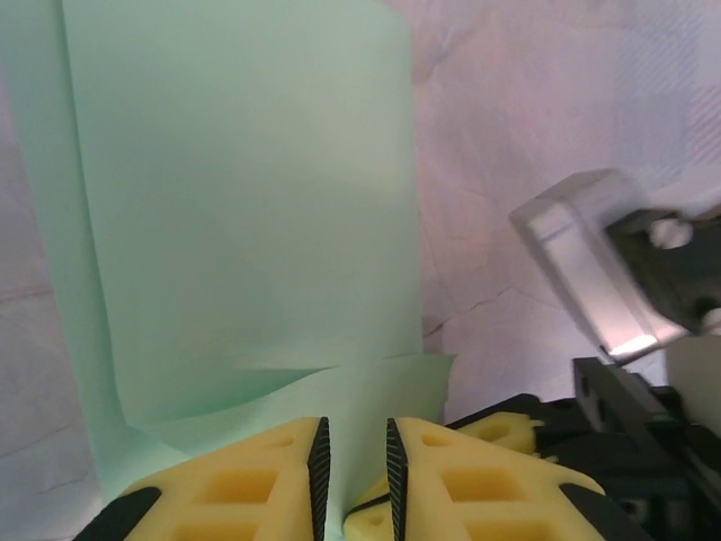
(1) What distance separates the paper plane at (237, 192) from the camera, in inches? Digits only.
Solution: 4
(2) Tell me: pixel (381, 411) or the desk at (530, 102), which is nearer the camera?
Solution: pixel (381, 411)
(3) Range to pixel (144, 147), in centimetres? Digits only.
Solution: 9
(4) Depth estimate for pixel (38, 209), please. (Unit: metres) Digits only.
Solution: 0.08
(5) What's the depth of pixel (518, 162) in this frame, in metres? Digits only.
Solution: 0.17
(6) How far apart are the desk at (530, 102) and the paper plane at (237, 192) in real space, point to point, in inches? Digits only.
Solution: 5
